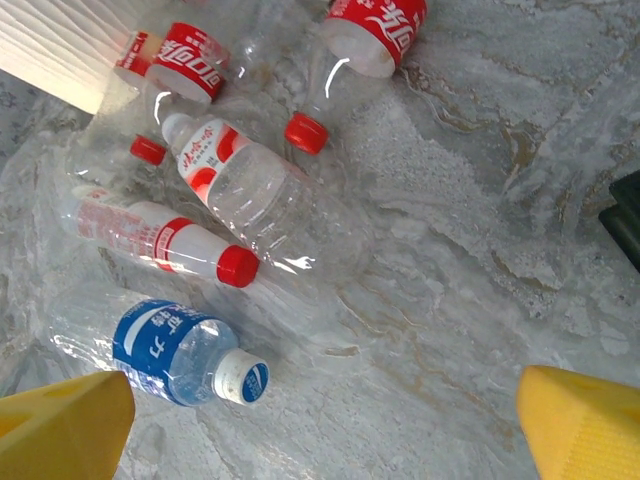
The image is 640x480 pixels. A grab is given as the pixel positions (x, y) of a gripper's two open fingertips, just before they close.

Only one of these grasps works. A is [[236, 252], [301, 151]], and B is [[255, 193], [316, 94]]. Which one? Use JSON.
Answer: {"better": "A", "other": "finger_hits_object"}

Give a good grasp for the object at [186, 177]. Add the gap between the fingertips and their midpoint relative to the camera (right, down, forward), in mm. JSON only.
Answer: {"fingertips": [[212, 223], [272, 137]], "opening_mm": 81, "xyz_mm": [-61, -46, 299]}

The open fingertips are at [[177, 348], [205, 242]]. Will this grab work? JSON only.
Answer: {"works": false, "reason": "finger_hits_object"}

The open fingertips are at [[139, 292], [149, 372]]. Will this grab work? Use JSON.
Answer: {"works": false, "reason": "slips"}

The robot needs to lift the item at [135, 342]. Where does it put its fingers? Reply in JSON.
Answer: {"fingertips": [[130, 383], [158, 279]]}

